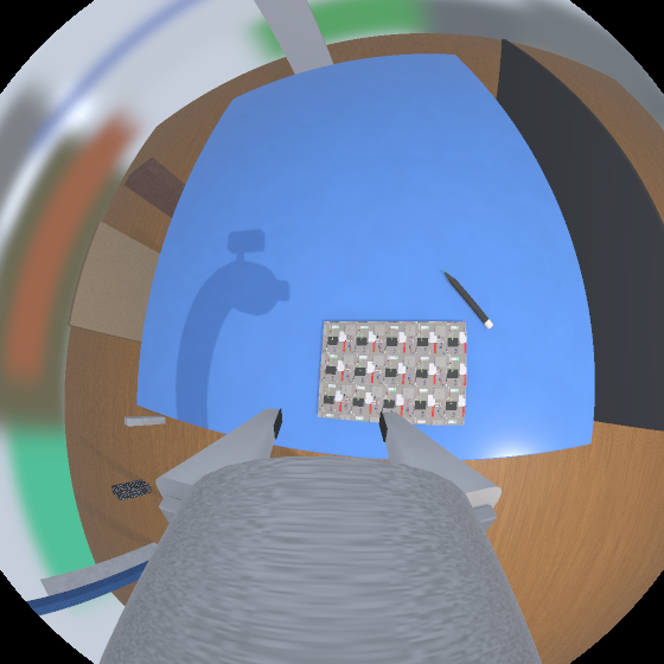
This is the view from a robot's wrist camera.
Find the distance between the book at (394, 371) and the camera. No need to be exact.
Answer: From where the picture was taken, the book at (394, 371) is about 39 cm away.
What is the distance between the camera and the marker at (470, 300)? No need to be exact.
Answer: The distance from the camera to the marker at (470, 300) comes out to 38 cm.
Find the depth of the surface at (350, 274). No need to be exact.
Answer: The surface at (350, 274) lies at roughly 46 cm from the camera.
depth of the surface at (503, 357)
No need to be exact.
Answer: The distance between the lens and the surface at (503, 357) is 35 cm.
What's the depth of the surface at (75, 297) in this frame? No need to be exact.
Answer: Looking through the camera, the surface at (75, 297) is about 83 cm away.
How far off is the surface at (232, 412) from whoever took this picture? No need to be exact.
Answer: Seen from the camera, the surface at (232, 412) lies at a depth of 48 cm.
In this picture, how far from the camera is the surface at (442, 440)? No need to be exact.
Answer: The camera is separated from the surface at (442, 440) by 36 cm.
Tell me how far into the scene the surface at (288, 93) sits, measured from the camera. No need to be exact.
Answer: The image puts the surface at (288, 93) at a depth of 71 cm.
